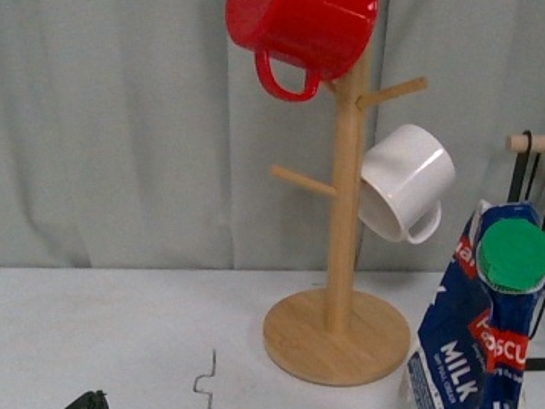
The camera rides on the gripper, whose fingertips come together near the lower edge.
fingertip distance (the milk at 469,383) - 202 mm
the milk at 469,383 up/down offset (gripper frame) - down 120 mm
